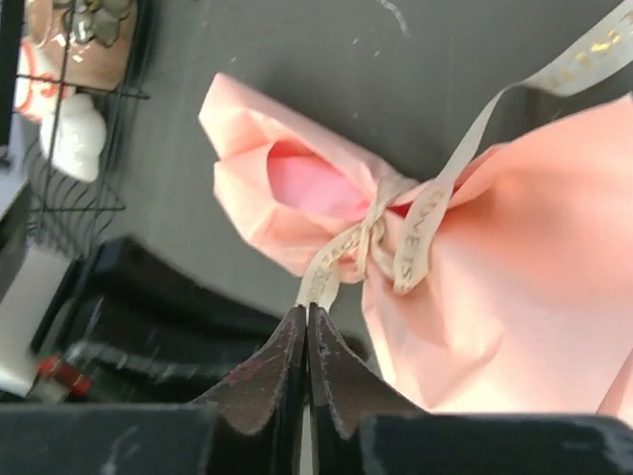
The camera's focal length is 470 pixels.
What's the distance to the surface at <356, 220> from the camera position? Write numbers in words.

twenty-eight centimetres

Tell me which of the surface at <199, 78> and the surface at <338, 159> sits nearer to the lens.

the surface at <338, 159>

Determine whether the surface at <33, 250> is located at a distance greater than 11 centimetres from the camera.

yes

